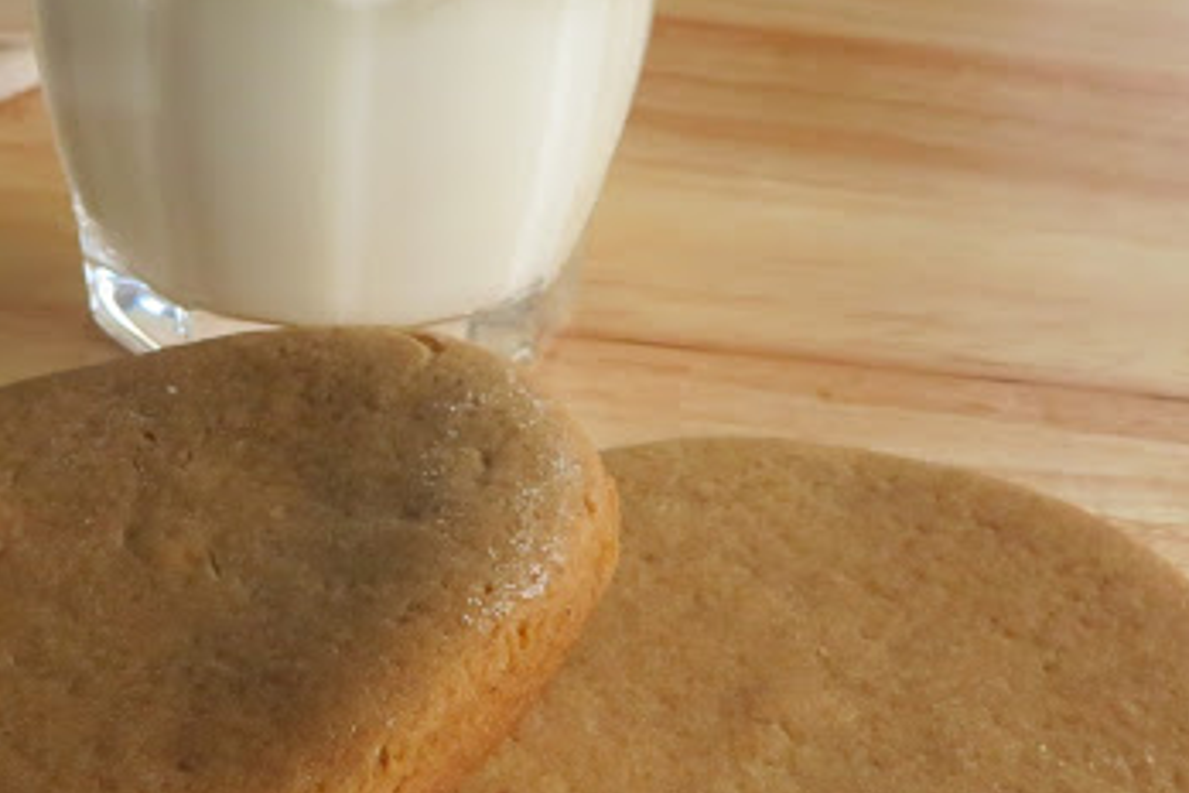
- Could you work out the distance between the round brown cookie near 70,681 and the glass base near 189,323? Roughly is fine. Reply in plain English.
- Taking depth into account, the round brown cookie near 70,681 and the glass base near 189,323 are 4 inches apart.
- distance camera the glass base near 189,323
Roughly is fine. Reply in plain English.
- Looking through the camera, the glass base near 189,323 is about 15 inches away.
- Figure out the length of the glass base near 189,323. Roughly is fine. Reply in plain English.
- The maximum extent of the glass base near 189,323 is roughly 2 inches.
